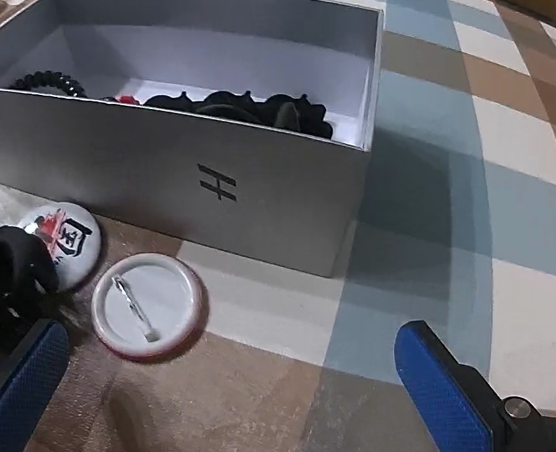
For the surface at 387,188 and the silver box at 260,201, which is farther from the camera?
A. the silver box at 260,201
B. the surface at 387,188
B
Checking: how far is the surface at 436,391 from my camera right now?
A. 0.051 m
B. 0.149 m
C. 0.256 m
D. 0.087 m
D
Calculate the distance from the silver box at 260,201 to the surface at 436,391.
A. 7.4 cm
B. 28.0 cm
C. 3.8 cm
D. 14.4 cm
A
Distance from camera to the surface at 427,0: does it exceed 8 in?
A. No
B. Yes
B
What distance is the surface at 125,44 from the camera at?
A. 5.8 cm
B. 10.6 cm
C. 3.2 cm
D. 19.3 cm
D
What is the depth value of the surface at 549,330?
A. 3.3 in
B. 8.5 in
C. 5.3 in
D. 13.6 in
C
